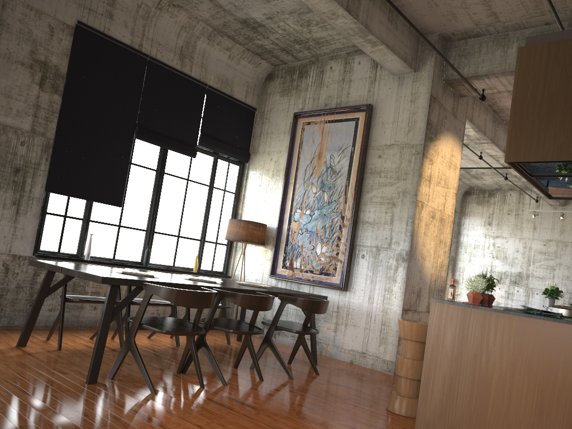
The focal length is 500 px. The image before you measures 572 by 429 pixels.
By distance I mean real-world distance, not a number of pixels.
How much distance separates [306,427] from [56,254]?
15.6 feet

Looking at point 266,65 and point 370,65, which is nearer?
point 370,65

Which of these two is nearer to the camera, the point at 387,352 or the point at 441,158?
the point at 387,352

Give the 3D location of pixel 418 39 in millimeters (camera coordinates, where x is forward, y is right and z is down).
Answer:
(7834, 2099, -3024)

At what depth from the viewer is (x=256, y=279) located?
9352mm

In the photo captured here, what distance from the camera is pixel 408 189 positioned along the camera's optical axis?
763 cm

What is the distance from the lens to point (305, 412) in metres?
4.73

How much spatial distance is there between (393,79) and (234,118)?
315cm

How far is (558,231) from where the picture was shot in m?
16.3

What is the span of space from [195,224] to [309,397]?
469cm

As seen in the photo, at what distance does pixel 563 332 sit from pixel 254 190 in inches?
267

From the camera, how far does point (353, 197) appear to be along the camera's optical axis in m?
8.17

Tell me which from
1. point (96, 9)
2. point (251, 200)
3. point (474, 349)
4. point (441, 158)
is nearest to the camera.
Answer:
point (474, 349)

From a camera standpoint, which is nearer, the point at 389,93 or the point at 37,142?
the point at 37,142

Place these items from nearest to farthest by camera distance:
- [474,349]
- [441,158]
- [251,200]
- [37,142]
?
[474,349] → [37,142] → [441,158] → [251,200]

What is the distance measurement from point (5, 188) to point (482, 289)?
5991 millimetres

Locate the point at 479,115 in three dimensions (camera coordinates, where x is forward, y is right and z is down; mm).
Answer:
(10034, 3923, -2333)

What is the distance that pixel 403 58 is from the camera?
751cm

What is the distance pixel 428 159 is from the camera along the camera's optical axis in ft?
25.4

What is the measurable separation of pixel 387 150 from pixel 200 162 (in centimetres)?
343

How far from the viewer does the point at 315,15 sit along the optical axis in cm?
771

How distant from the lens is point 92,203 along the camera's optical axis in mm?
7579

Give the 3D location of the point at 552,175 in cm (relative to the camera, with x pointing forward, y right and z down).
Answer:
(450, 242, -50)
